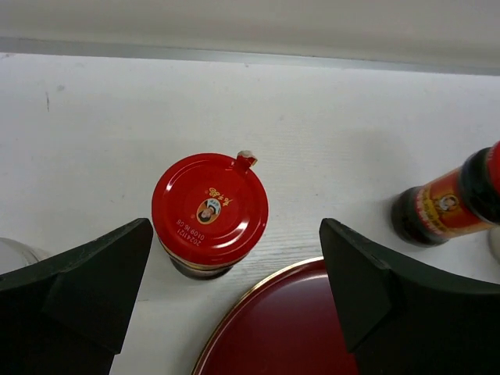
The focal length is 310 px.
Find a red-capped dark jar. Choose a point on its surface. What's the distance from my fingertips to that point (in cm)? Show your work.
Where the fingertips would meet: pixel (234, 225), depth ≈ 14.9 cm
Red-capped dark jar: pixel (211, 211), depth ≈ 16.9 cm
Ahead = object depth - fingertip depth = 16.9 - 14.9 = 2.0 cm
Right of the fingertips ≈ -1.3 cm
Down from the fingertips ≈ -0.6 cm
Distance = √(ahead² + right² + down²) = √(2.0² + (-1.3)² + (-0.6)²) = 2.5 cm
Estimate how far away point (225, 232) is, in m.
0.167
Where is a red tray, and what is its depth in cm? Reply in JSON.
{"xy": [282, 330], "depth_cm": 27.7}
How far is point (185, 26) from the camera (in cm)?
36.6
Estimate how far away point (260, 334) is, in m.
0.273
